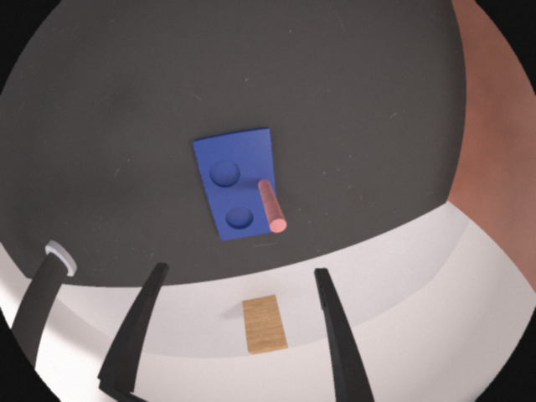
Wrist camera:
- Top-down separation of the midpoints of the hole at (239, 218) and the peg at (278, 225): 0.047 m
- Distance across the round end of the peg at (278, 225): 0.012 m
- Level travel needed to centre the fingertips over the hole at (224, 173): 0.020 m
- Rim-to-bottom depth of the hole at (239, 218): 0.007 m
